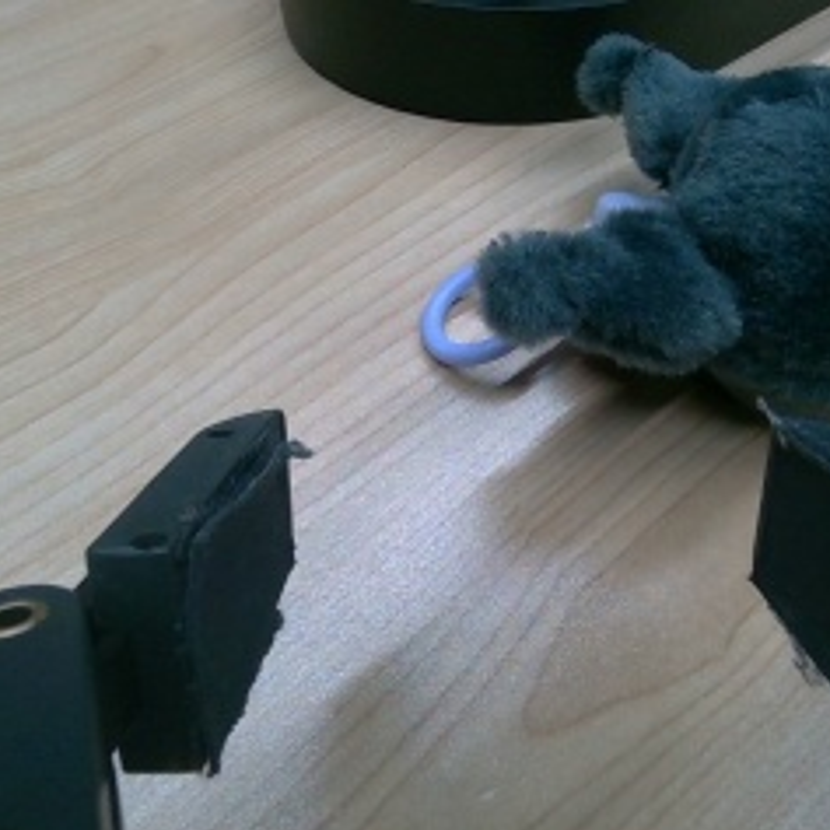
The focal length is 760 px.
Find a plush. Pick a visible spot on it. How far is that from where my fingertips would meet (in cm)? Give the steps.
Where the fingertips would meet: at (516, 471), depth ≈ 11.4 cm
Plush: at (814, 278), depth ≈ 11.4 cm
Ahead = object depth − fingertip depth = 11.4 − 11.4 = 0.0 cm
Right of the fingertips ≈ 4.5 cm
Down from the fingertips ≈ -2.9 cm
Total distance = √(ahead² + right² + down²) = √(0.0² + 4.5² + (-2.9)²) = 5.4 cm
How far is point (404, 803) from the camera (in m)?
0.109
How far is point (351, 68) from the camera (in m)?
0.210
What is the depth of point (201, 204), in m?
0.189
